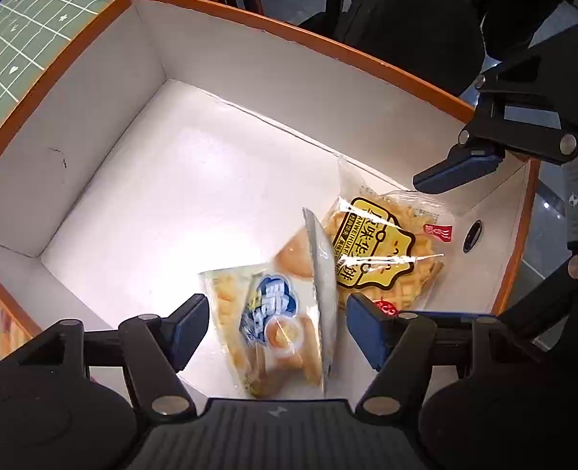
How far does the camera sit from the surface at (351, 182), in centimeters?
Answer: roughly 26.9cm
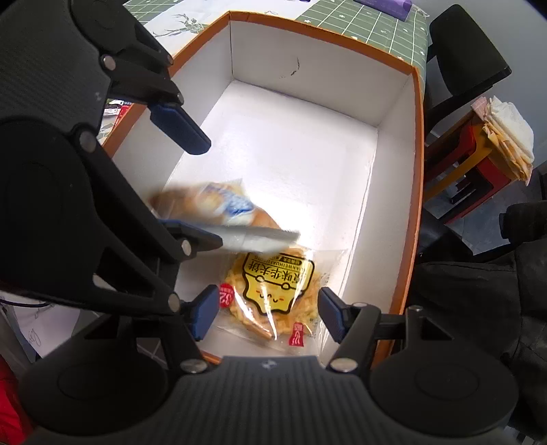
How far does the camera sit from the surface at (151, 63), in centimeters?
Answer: roughly 10.5cm
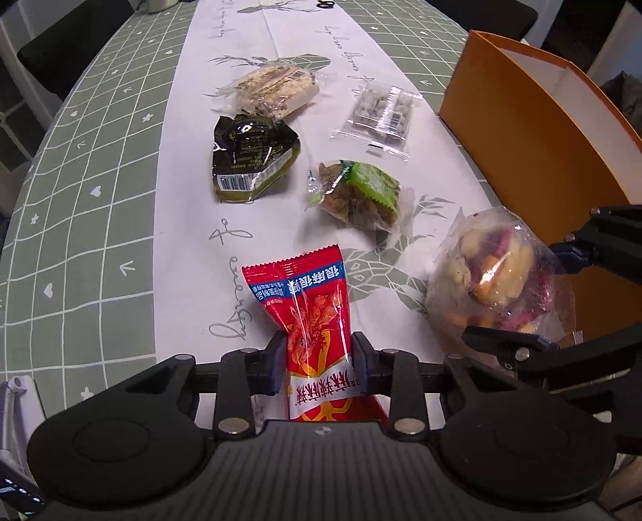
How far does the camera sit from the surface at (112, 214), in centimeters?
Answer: roughly 21.7cm
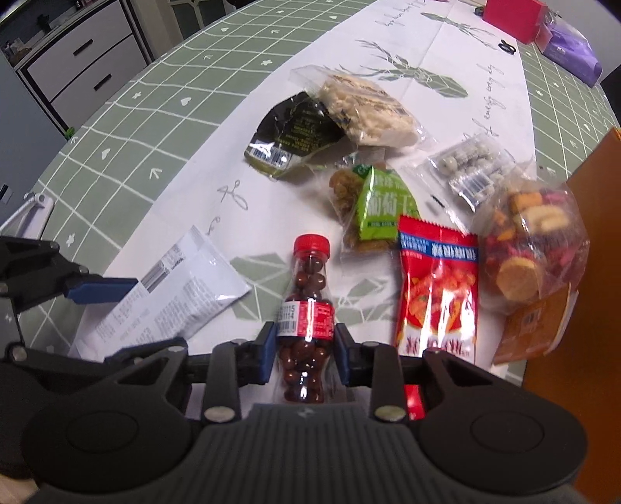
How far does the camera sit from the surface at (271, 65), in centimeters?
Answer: roughly 28.1cm
